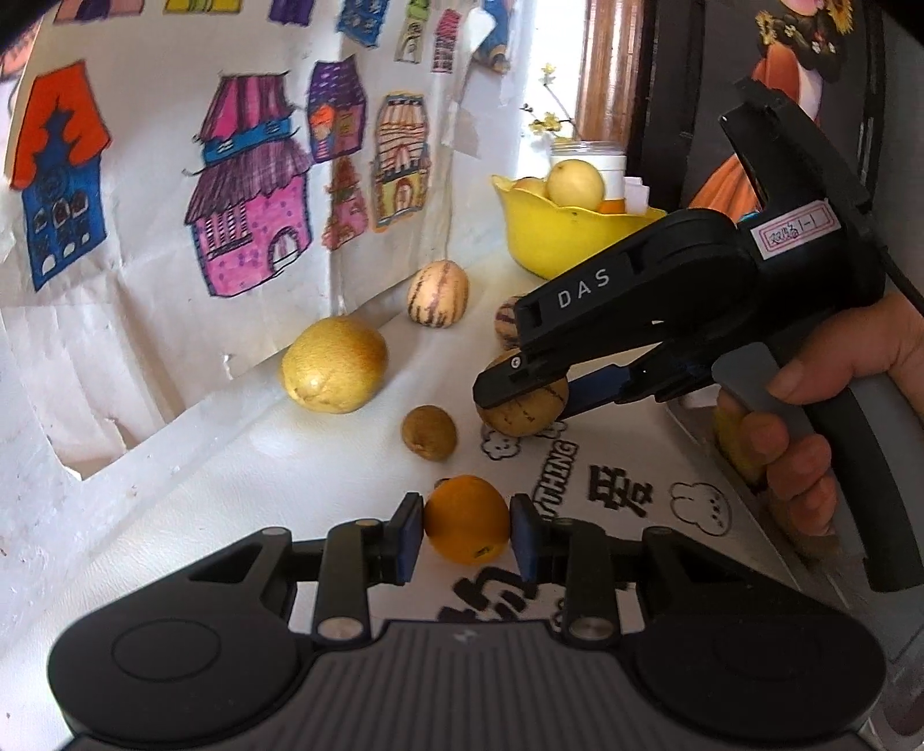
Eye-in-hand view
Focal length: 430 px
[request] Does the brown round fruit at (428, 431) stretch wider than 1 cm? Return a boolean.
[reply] true
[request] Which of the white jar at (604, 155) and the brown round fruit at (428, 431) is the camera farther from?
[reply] the white jar
